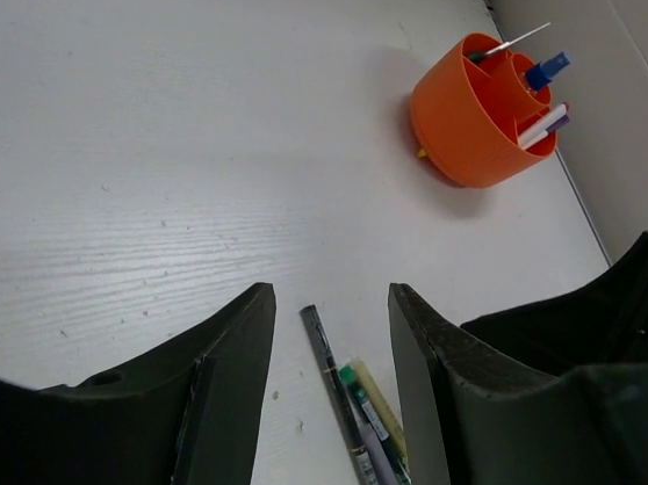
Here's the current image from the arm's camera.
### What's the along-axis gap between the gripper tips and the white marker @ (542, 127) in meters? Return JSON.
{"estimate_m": 0.309}

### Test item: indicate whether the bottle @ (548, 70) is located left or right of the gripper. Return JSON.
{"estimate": "right"}

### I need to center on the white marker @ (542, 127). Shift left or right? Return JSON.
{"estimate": "right"}

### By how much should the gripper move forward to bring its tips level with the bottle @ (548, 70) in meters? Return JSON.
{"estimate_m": 0.311}

